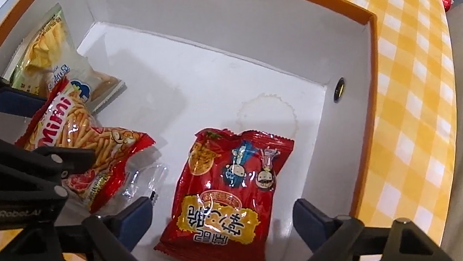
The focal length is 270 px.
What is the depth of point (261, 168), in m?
0.21
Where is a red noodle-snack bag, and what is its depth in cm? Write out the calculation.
Location: (218, 225)
Endpoints: (176, 186), (271, 209)
Span in the image = sqrt((271 - 176)^2 + (209 - 186)^2) = 98 px
Actual span ≈ 7.5 cm
Distance from the camera = focal length * actual span / span in the image = 270 * 7.5 / 98 = 20.7 cm
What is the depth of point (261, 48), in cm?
24.7
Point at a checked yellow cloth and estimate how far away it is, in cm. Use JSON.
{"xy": [409, 176], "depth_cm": 23.6}
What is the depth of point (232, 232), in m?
0.20
